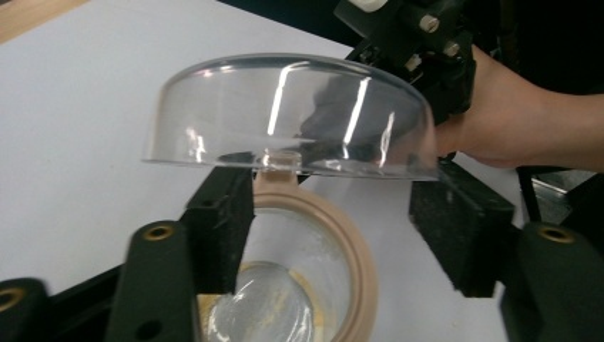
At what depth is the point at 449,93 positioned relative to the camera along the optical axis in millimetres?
154

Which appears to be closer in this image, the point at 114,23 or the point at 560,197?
the point at 114,23

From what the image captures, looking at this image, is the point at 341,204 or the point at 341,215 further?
the point at 341,204

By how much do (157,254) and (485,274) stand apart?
0.251ft

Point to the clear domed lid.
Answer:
[285,113]

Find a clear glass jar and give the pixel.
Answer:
(285, 284)

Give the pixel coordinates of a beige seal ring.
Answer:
(356, 250)

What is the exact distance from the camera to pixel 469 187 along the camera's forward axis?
81 mm

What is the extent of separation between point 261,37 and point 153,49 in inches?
4.76

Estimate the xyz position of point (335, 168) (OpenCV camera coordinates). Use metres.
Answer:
(0.008, -0.001, 0.078)

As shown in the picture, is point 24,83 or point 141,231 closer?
point 141,231

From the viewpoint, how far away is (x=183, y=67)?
0.313 metres

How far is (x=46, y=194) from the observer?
21.2 cm

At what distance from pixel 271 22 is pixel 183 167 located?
0.807 feet

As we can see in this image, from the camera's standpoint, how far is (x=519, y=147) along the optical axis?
187 millimetres

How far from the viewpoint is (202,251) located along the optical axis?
75 mm

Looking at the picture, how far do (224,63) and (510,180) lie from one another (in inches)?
12.28

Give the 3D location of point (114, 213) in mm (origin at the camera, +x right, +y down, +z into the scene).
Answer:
(-129, 29, 212)

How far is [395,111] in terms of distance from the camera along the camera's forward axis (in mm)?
71

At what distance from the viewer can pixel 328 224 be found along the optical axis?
0.428 ft
